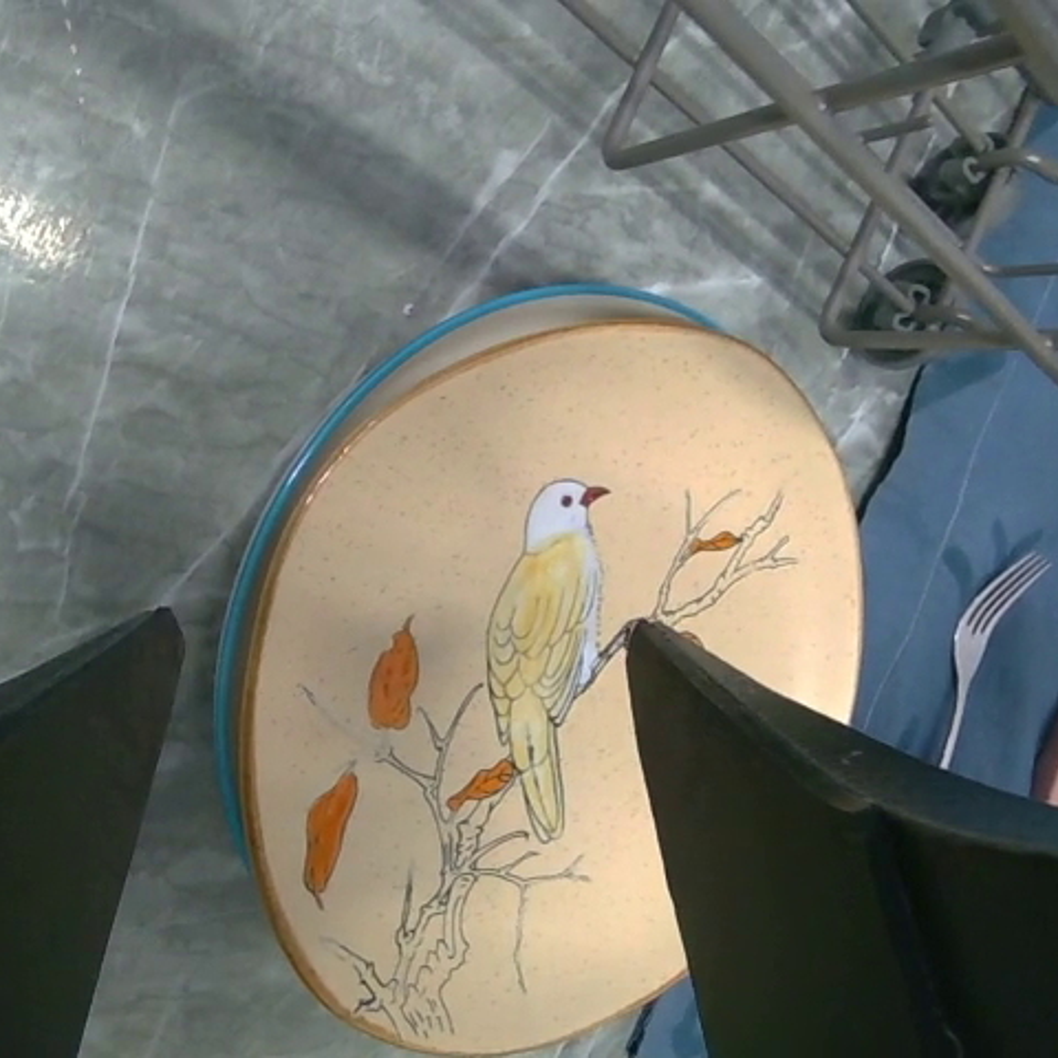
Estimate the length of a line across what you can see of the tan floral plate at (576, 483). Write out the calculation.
Actual size ≈ 19.7 cm
Edge pixels: (324, 1000), (744, 345)
Size in pixels = √((744 - 324)² + (1000 - 345)²) = 778 px
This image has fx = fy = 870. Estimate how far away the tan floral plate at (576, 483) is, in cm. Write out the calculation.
Depth = focal length · actual size / size in pixels = 870 · 19.7 / 778 = 22.0 cm
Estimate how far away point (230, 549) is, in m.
0.21
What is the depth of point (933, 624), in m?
0.34
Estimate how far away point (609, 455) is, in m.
0.23
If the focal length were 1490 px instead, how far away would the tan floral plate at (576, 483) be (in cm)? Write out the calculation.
Depth = focal length · actual size / size in pixels = 1490 · 19.7 / 778 = 37.7 cm
